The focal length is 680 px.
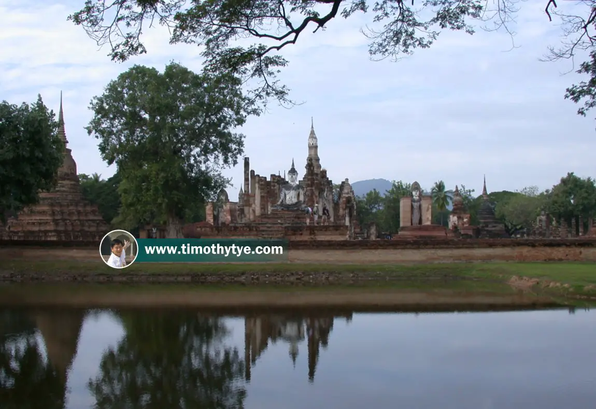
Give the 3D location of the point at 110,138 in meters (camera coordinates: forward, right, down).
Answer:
(33.28, -9.18, -3.22)

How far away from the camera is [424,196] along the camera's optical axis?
1395 inches

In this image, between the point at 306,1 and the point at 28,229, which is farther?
the point at 28,229

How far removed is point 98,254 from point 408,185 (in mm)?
48971

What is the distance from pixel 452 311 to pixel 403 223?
751 inches

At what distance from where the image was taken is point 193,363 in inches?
425

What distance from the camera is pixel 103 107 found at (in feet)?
108

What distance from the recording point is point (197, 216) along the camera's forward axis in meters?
61.8

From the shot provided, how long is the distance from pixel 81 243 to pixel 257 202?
17.7m

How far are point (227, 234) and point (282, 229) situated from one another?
2700mm

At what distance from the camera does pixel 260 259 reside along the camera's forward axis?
2581cm

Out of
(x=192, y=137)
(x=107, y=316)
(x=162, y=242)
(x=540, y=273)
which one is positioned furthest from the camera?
(x=192, y=137)

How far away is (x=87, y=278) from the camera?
955 inches

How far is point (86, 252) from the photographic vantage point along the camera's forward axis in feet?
86.4

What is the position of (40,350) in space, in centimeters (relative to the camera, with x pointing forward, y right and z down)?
(1177, -446, 252)

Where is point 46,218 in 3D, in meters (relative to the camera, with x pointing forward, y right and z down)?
(36.47, -13.48, 0.75)

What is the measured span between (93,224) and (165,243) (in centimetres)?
1339

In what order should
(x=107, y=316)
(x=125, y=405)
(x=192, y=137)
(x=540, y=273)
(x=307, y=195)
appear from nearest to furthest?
1. (x=125, y=405)
2. (x=107, y=316)
3. (x=540, y=273)
4. (x=192, y=137)
5. (x=307, y=195)

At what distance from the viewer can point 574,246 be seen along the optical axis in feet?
84.5

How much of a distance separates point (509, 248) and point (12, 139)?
1850cm

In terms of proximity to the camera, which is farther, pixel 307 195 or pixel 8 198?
pixel 307 195

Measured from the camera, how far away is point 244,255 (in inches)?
1019

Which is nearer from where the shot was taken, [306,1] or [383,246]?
[306,1]
